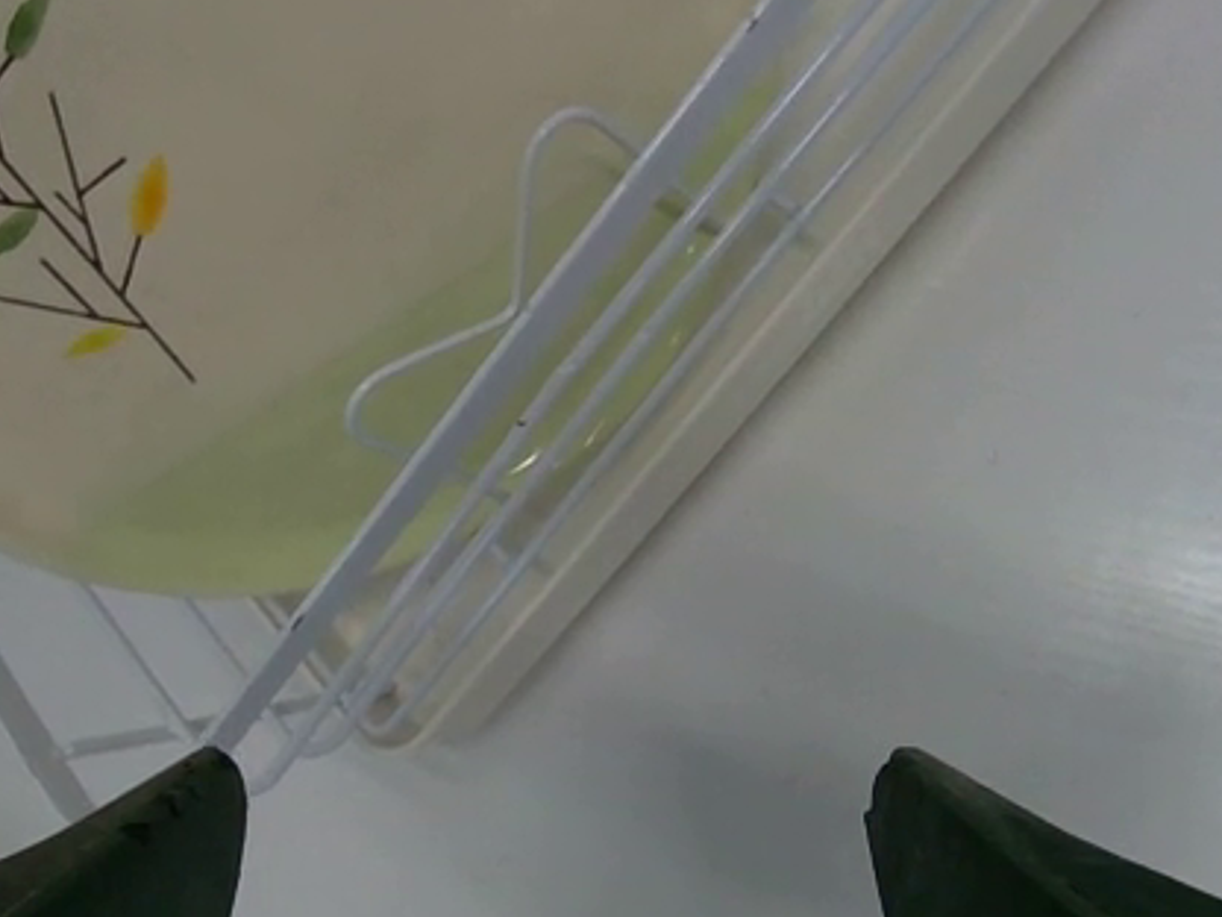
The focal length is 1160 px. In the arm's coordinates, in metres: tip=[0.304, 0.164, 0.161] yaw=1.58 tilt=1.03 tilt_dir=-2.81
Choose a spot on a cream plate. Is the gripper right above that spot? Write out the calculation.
Cream plate: at (63, 189)
Where the gripper would land: (864, 744)
Gap right in the picture ≈ -0.099 m
Gap up in the picture ≈ 0.103 m
Picture right, in the arm's axes = (cos(yaw), sin(yaw)) = (cos(1.58), sin(1.58)) = (-0.009, 1.000)
Picture up, in the arm's axes = (-sin(yaw), cos(yaw)) = (-1.000, -0.009)
Move = gap right × picture right + gap up × picture up = -0.099 × (-0.009, 1.000) + 0.103 × (-1.000, -0.009) = (-0.102, -0.100) m
Target = tip + move = (0.304, 0.164) + (-0.102, -0.100) = (0.202, 0.064) m
Length of the move = √((-0.102)² + (-0.100)²) = 0.143 m
Lined up (within 0.02 m)? 0.143 ≥ 0.02, so no
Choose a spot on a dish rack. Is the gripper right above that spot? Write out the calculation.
Dish rack: at (923, 1)
Where the gripper would land: (864, 744)
Gap right in the picture ≈ 0.032 m
Gap up in the picture ≈ 0.163 m
Picture right, in the arm's axes = (cos(yaw), sin(yaw)) = (cos(1.58), sin(1.58)) = (-0.009, 1.000)
Picture up, in the arm's axes = (-sin(yaw), cos(yaw)) = (-1.000, -0.009)
Move = gap right × picture right + gap up × picture up = 0.032 × (-0.009, 1.000) + 0.163 × (-1.000, -0.009) = (-0.163, 0.031) m
Target = tip + move = (0.304, 0.164) + (-0.163, 0.031) = (0.141, 0.195) m
Length of the move = √((-0.163)² + 0.031²) = 0.166 m
Lined up (within 0.02 m)? 0.166 ≥ 0.02, so no
